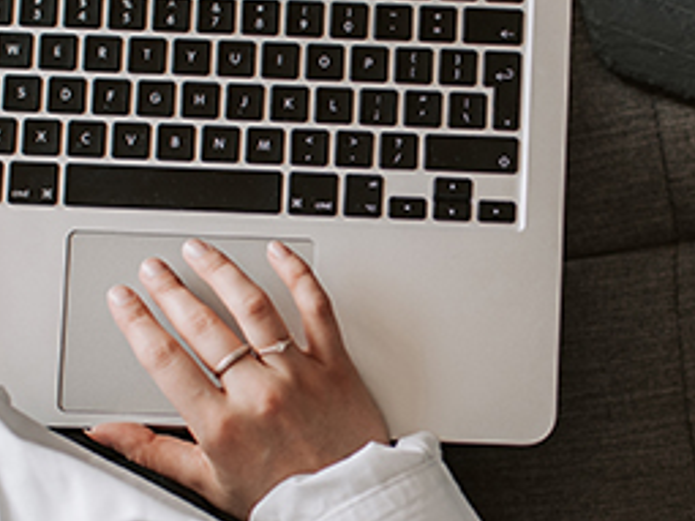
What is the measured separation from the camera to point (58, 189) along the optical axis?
0.66 m

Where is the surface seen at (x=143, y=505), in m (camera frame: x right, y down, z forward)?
(-0.09, 0.12, 0.58)

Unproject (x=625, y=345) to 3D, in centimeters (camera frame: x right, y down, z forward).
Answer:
(17, 5, 69)

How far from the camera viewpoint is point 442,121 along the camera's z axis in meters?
0.63

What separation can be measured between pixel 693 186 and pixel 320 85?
231 mm

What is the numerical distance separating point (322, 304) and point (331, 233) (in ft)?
0.14

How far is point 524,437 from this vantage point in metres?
0.63

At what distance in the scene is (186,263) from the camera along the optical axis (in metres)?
0.65

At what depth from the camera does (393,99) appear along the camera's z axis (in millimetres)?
640

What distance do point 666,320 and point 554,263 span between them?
0.11m

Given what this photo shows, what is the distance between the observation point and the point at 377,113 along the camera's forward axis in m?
0.64

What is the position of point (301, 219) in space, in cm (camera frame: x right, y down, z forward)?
(-2, -2, 64)

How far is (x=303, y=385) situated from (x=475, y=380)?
0.09m

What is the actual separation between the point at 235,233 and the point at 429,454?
16cm

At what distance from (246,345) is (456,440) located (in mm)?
123

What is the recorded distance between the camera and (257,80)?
65cm

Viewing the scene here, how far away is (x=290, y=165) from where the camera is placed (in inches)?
25.5

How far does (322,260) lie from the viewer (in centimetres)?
64
